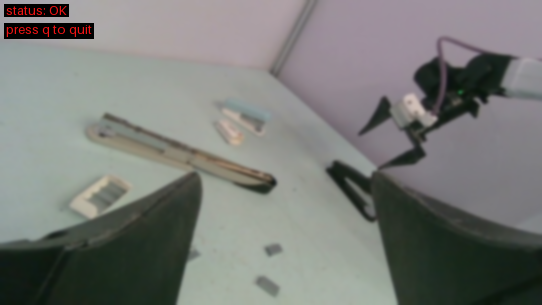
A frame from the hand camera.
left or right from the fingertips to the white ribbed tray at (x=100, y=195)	left
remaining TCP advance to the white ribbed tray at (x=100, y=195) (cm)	9
